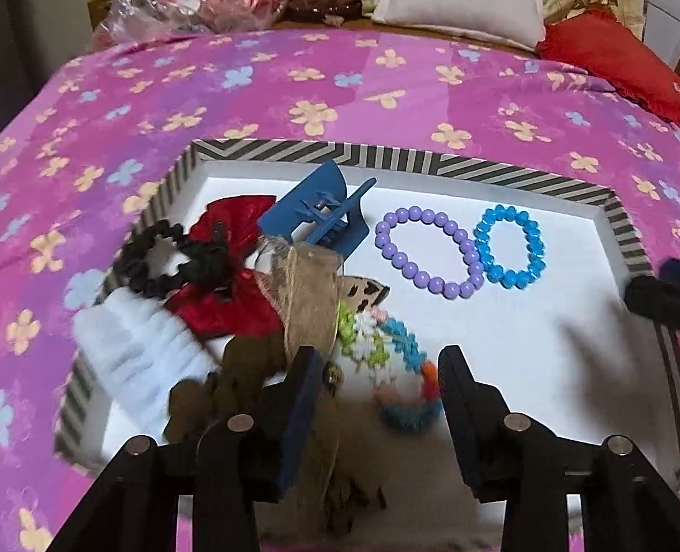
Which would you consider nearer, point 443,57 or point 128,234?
point 128,234

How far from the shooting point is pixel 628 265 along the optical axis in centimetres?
19.1

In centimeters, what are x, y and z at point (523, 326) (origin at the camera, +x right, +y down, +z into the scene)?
(10.8, 3.1, 18.9)

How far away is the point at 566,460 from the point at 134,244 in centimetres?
21.7

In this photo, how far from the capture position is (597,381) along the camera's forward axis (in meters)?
0.17

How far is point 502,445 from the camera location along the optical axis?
0.07 m

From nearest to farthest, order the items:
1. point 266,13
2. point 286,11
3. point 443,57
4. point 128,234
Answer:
point 128,234
point 443,57
point 266,13
point 286,11

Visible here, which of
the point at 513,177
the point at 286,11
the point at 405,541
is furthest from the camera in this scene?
the point at 286,11

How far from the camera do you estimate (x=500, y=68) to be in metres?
0.40

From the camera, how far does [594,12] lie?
21.12 inches

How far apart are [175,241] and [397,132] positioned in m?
0.21

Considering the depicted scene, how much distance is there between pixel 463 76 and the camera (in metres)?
0.37

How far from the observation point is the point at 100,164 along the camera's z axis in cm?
29.4

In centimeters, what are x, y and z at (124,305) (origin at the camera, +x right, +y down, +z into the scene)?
(-10.4, 1.4, 14.7)

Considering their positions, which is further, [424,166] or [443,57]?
[443,57]

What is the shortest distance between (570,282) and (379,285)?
0.440ft

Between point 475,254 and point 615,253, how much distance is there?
0.392 ft

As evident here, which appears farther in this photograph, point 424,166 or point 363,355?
point 424,166

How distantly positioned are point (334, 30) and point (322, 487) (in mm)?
621

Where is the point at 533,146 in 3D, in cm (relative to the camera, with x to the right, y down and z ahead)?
(19.3, -13.1, 30.2)

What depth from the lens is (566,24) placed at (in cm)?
53.8

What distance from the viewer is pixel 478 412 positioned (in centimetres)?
8.1

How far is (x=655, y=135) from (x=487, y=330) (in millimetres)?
506
